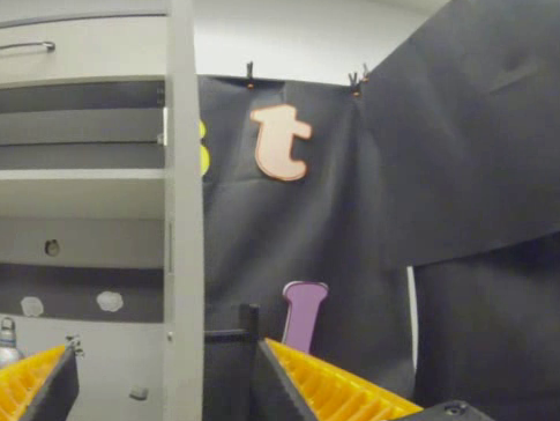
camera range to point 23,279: 23.4 inches
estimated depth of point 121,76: 18.5 inches
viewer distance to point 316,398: 4.3 inches
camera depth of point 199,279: 7.2 inches
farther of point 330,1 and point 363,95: Point 330,1
